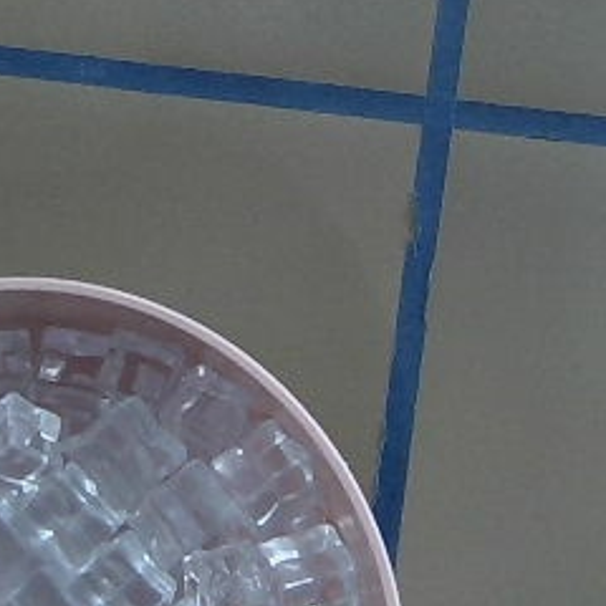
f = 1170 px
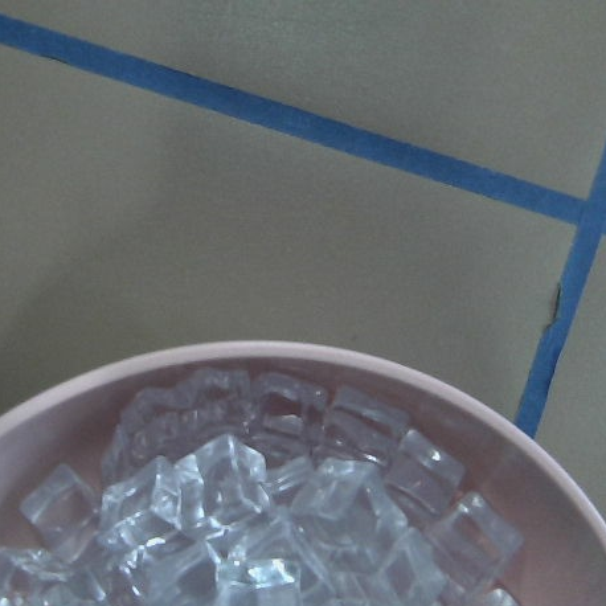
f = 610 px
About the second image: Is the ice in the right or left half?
Right
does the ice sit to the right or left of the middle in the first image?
Left
